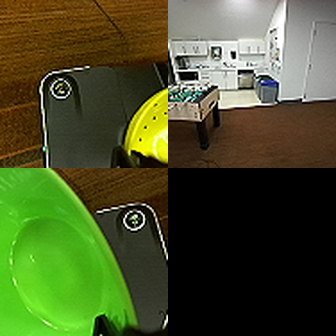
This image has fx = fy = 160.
Hey, which is nearer the camera, point (104, 142) or point (27, 31)? Answer: Point (104, 142)
Is point (120, 49) farther from the camera than point (56, 79)? True or false? Answer: True
Checking: how far is point (52, 115) from my camera right now? Roughly is fine. Answer: Around 443 millimeters
i need the depth for point (120, 58)
Roughly is fine. Answer: Around 744 millimeters
Can you tell how far point (66, 74) is from the camera? Roughly is fine. Answer: Around 474 millimeters
